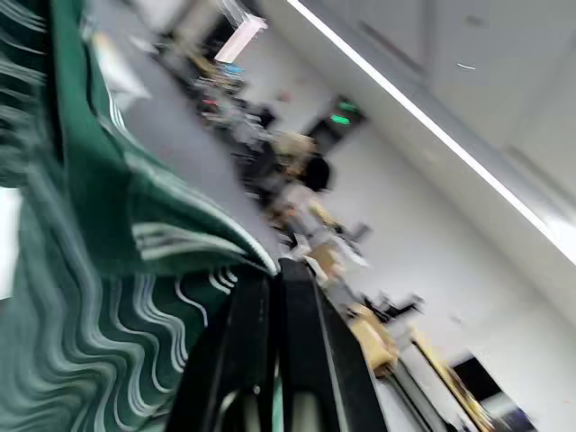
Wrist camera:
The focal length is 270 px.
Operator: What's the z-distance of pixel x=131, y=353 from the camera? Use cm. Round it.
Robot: Approximately 14 cm
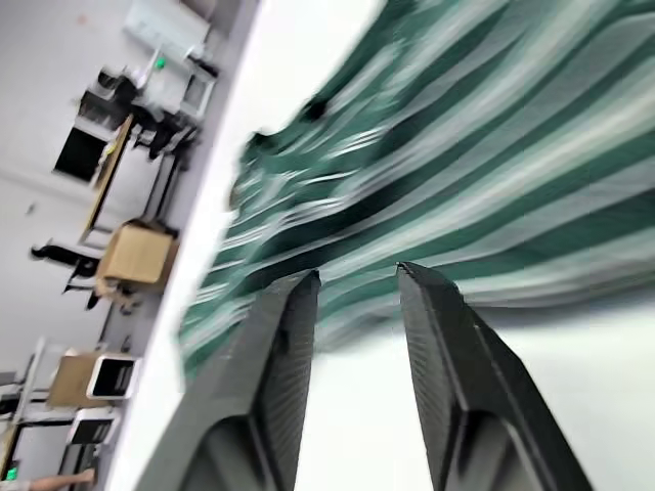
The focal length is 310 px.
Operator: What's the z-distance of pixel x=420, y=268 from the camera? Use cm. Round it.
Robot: Approximately 9 cm
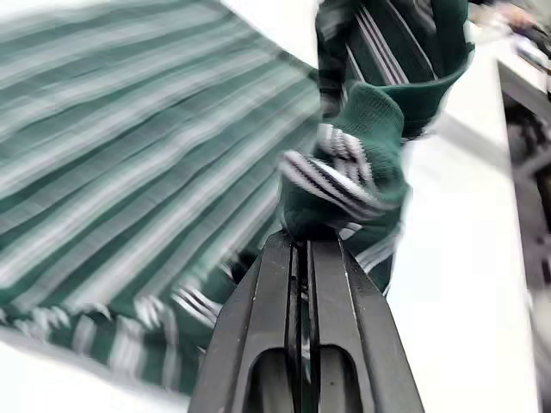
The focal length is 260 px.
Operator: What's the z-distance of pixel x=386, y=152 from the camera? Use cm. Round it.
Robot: Approximately 7 cm
